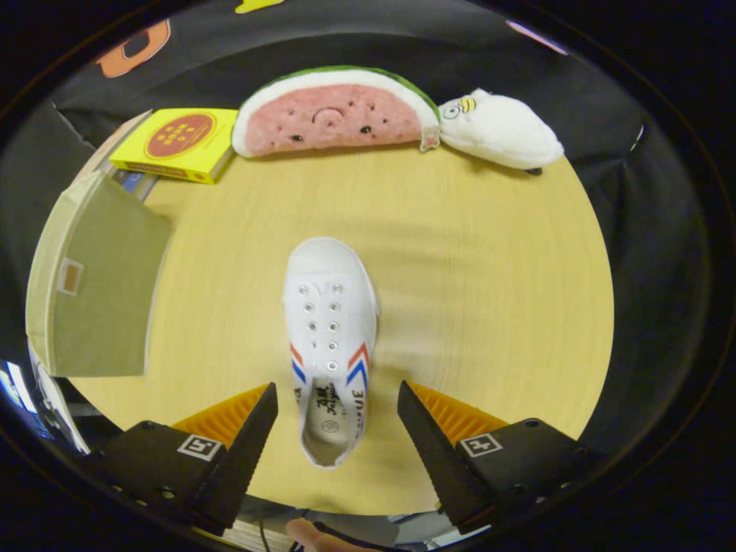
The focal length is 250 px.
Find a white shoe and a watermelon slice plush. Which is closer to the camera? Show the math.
White shoe: at (331, 337), depth ≈ 19.7 cm
Watermelon slice plush: at (334, 113), depth ≈ 23.5 cm
Depths: 19.7 < 23.5
Closer to the camera: white shoe
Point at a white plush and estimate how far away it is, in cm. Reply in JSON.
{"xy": [501, 130], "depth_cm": 20.1}
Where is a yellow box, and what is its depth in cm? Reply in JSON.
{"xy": [176, 143], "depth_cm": 28.3}
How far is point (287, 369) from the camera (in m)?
0.235
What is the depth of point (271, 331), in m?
0.249
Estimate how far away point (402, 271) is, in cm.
25.5
